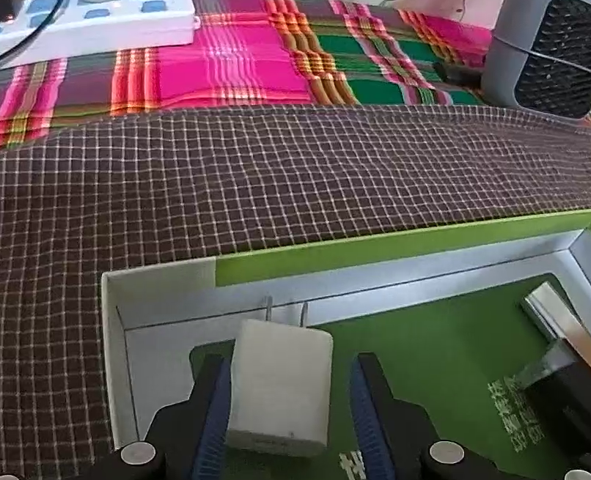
> How far does the spot at pixel (x=294, y=149) lie from the point of view of this shot? Measure in cm. Format: JSON
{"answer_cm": 23.8}
> Tell me how far into the scene the spot at pixel (x=397, y=51) sits, measured from the camera. Measure in cm. Format: JSON
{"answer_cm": 35.3}
> If you stretched a string from the spot at pixel (x=397, y=51) straight to the spot at pixel (x=89, y=47), how long would it be? Measure in cm. Format: JSON
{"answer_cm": 24.4}
> Estimate depth: the spot at pixel (x=448, y=340). Measure in cm. Format: JSON
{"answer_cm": 17.7}
> Let me know the depth of the spot at pixel (x=266, y=290). Measure in cm. Format: JSON
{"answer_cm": 16.2}
